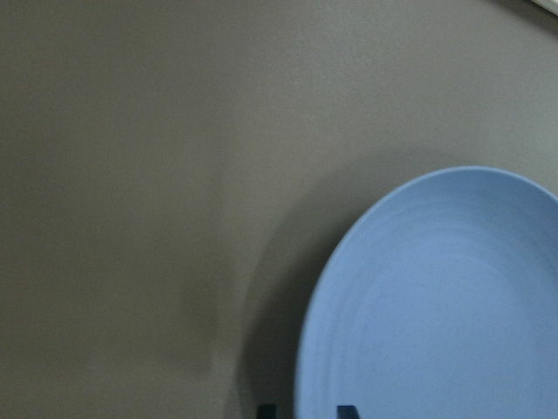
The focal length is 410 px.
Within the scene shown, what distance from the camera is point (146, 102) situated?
0.606 ft

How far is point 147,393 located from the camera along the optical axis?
6.80 inches

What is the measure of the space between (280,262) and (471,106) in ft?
0.526

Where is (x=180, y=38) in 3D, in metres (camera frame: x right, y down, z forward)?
(-0.047, -0.082, 0.193)

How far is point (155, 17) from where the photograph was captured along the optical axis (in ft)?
0.624

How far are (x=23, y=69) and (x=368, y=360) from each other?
20.7cm

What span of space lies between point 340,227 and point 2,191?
0.153 m

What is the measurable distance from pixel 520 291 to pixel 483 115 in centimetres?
11.2

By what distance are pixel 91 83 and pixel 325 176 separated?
0.119 meters

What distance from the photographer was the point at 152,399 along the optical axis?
0.173 m

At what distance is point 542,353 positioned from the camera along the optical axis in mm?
249

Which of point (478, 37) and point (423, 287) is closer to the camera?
point (423, 287)

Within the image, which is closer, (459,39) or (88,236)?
(88,236)

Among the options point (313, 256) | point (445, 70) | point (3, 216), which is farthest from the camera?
point (445, 70)

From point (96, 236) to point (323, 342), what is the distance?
0.113 metres

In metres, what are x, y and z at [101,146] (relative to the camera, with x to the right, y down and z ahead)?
(-0.077, -0.029, 0.176)

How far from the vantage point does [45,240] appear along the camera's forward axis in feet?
0.542

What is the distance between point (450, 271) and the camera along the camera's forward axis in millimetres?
231

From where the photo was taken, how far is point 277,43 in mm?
211

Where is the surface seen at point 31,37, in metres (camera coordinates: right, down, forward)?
(-0.105, -0.074, 0.171)

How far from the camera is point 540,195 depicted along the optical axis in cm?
22.9

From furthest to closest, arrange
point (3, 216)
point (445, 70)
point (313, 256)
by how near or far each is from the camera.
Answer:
point (445, 70) > point (313, 256) > point (3, 216)

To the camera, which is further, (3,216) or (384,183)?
(384,183)
